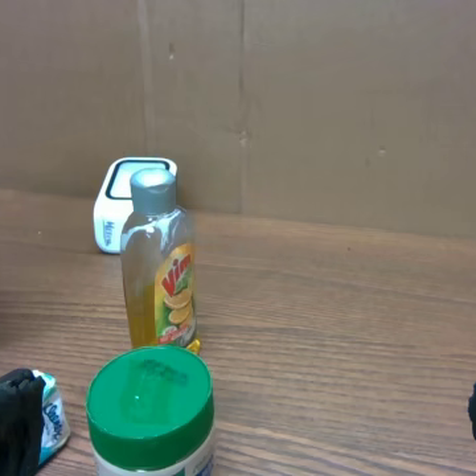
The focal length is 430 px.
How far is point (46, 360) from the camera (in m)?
0.360
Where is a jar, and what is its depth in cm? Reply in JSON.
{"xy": [148, 401], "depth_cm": 21.5}
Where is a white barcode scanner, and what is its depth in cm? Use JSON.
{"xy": [114, 204], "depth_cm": 51.3}
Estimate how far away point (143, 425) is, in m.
0.200
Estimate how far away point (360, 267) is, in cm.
52.1
